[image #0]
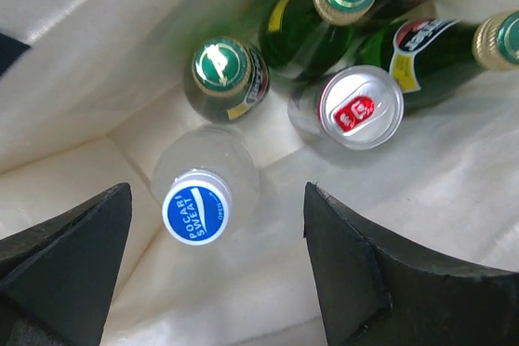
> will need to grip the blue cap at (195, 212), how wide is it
It measures about 29 millimetres.
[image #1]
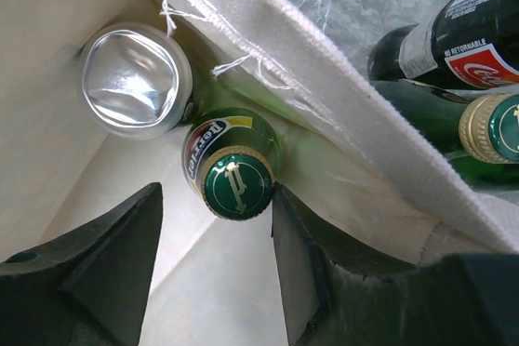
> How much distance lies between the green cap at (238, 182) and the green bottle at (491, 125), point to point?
~97 millimetres
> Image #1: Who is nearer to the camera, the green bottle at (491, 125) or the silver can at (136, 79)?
Going with the green bottle.
